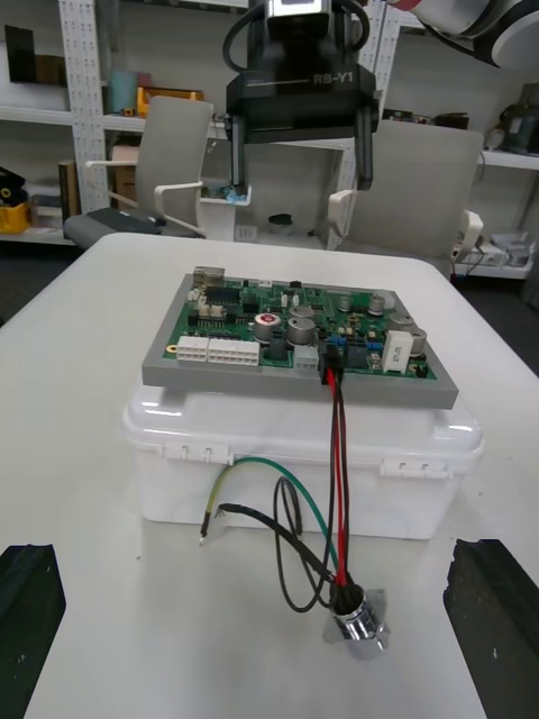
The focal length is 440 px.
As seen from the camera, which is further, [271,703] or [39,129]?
[39,129]

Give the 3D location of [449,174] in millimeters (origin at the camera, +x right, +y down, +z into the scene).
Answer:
(746, -744, 1774)

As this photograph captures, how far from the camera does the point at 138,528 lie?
334 millimetres

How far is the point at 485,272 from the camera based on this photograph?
2.821 meters

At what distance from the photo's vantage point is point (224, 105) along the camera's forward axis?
2.597 meters

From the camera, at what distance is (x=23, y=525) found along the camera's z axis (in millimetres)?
327

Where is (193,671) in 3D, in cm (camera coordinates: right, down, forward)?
(-4.2, 18.2, 25.3)

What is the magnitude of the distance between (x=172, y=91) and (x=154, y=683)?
2.530m

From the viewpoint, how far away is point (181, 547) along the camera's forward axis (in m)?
0.323

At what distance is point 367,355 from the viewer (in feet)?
0.978

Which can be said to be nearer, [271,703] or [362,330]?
[271,703]

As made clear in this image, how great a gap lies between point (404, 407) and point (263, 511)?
0.133m

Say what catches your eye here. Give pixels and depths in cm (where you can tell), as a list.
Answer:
- plug [330,361]: 27.1 cm
- socket [357,624]
- board [298,325]: 29.8 cm

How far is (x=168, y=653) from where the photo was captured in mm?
260

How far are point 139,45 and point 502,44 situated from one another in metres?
2.652

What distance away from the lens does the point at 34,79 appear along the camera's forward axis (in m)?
2.251

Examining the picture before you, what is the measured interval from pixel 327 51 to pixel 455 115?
2.879 m

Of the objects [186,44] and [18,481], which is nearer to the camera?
[18,481]
